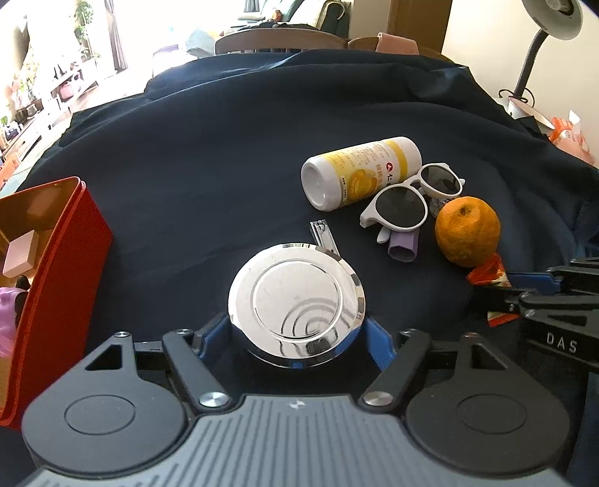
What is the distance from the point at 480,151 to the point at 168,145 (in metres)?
0.39

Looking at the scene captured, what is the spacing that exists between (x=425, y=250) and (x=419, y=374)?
14.8 cm

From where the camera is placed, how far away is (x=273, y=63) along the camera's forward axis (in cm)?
37.8

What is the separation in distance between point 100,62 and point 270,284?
15.606ft

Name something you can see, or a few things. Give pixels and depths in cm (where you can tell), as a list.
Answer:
- shiny round metal tin (297, 300): 14.1 cm
- desk lamp (536, 44)
- pale block (21, 253)
- dark blue cloth (225, 169): 25.8 cm
- yellow-labelled white bottle (361, 171): 20.5 cm
- nail clipper (325, 234): 20.5 cm

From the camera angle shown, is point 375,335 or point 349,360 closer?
point 375,335

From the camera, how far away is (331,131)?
1.002 ft

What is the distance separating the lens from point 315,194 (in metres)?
0.22

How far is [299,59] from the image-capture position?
0.35 metres

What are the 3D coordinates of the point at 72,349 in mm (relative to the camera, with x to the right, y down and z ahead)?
(-146, 64, 131)

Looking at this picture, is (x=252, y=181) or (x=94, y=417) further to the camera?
(x=252, y=181)

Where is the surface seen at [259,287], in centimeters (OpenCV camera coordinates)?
(-1.9, 1.9, 14.4)

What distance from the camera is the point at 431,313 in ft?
0.56

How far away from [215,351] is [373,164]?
0.576ft

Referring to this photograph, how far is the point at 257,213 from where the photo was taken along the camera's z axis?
22.4 centimetres

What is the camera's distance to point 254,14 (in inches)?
117.78

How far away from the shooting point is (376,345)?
12.0 centimetres
